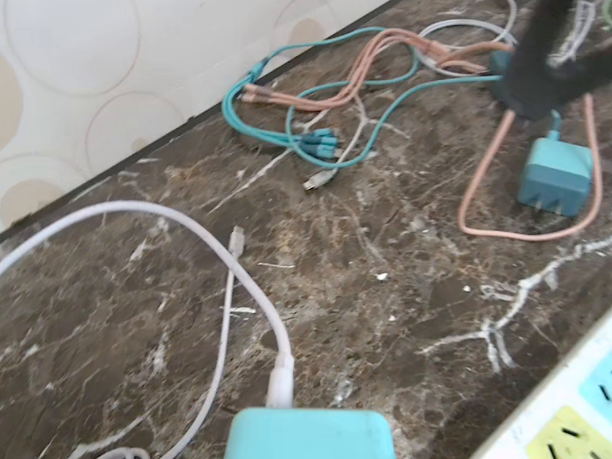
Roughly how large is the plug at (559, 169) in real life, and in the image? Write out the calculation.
Actual span ≈ 5.0 cm
Edge pixels: (545, 209), (570, 143)
Span in the image = sqrt((570 - 545)^2 + (209 - 143)^2) = 71 px
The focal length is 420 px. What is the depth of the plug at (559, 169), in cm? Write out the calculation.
Distance from the camera = focal length * actual span / span in the image = 420 * 5.0 / 71 = 29.6 cm
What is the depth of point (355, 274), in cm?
30.1
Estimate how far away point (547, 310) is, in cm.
27.1
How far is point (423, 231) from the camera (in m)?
0.316
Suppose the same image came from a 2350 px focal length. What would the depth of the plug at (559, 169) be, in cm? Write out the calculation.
Distance from the camera = focal length * actual span / span in the image = 2350 * 5.0 / 71 = 165.5 cm
